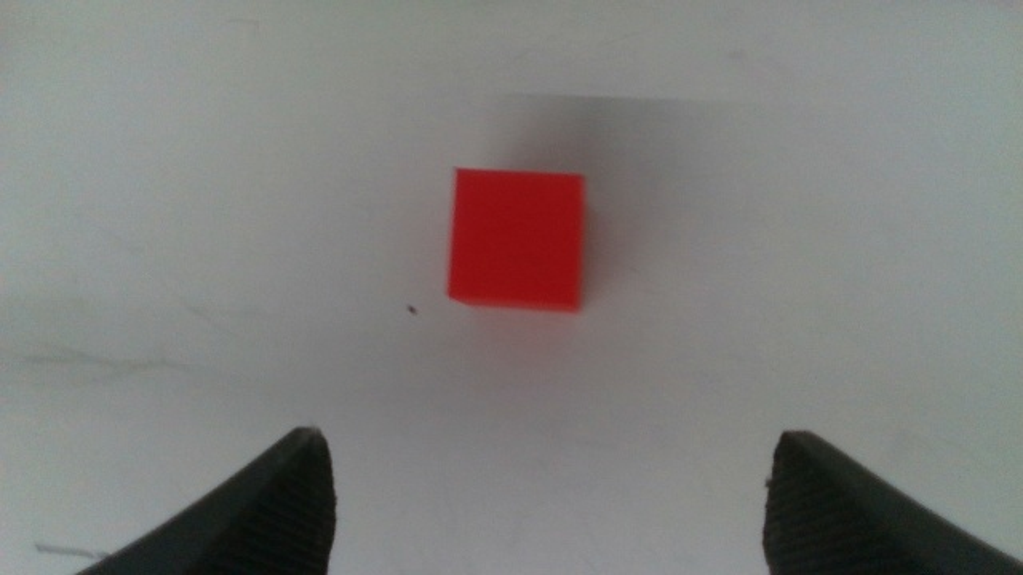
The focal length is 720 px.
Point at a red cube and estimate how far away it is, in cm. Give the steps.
Location: (515, 240)
Endpoints: (513, 307), (521, 171)
Size in the image = √((521 − 513)² + (307 − 171)²) = 136 px
Actual size ≈ 5.3 cm
Distance from the camera = focal length × actual size / size in the image = 720 × 5.3 / 136 = 28.1 cm
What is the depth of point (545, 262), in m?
0.277
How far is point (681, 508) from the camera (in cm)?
30.9
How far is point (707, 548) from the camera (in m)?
0.307
